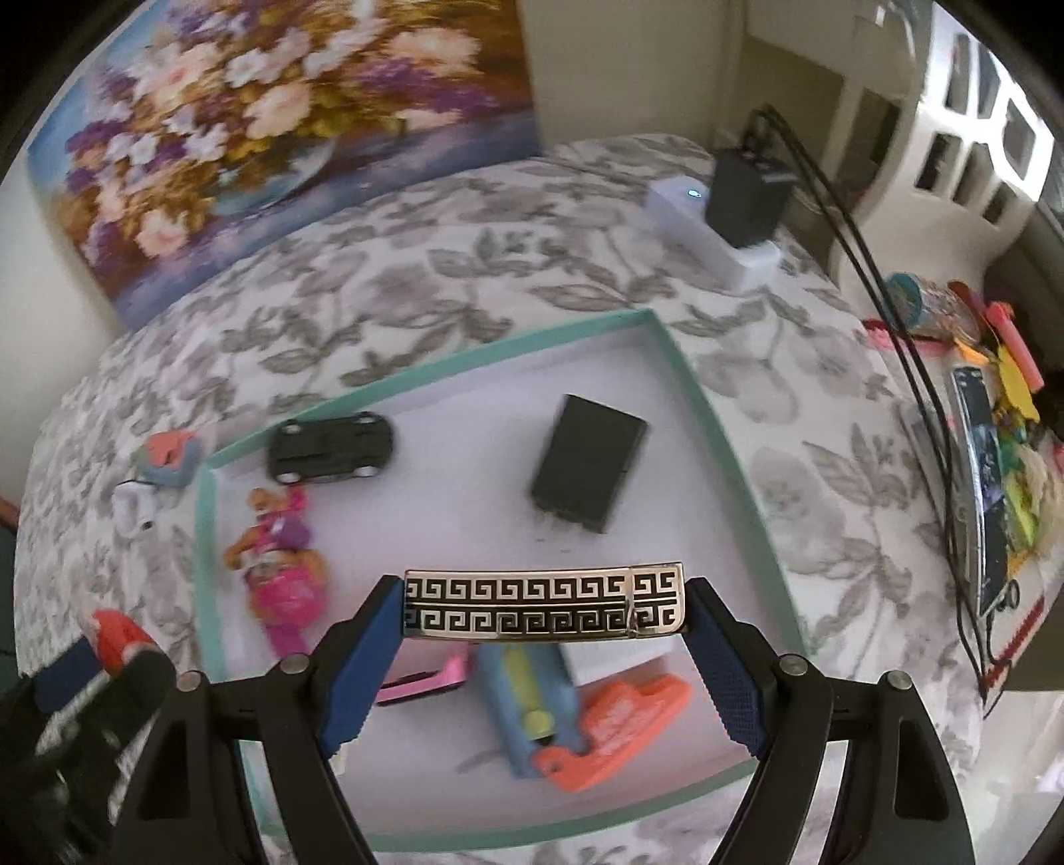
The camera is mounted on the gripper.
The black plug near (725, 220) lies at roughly twenty-two centimetres from the camera.
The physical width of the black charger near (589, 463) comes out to four centimetres.
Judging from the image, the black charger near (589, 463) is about five centimetres long.
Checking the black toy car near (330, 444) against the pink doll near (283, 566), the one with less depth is the pink doll.
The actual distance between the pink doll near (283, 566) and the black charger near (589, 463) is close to fifteen centimetres.
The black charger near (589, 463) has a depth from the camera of eighteen centimetres.
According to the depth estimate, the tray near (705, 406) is eighteen centimetres from the camera.
